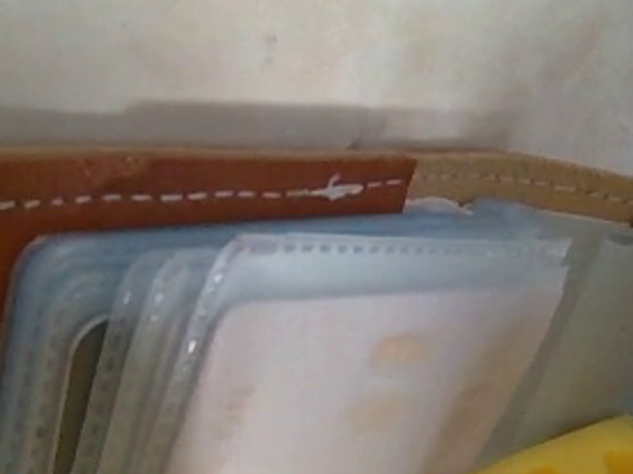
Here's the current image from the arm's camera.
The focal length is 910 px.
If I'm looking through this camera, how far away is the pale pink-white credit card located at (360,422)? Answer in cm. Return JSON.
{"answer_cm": 9.7}
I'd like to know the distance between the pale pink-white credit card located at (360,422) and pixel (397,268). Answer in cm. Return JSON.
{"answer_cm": 1.9}
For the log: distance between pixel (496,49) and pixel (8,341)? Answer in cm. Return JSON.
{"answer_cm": 6.4}
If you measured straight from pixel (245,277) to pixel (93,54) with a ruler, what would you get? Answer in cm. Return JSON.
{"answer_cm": 2.2}
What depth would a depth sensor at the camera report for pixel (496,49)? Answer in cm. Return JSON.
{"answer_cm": 10.6}
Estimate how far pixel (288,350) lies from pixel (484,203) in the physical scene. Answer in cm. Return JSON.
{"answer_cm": 3.3}
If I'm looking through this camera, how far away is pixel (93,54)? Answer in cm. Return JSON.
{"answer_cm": 6.7}
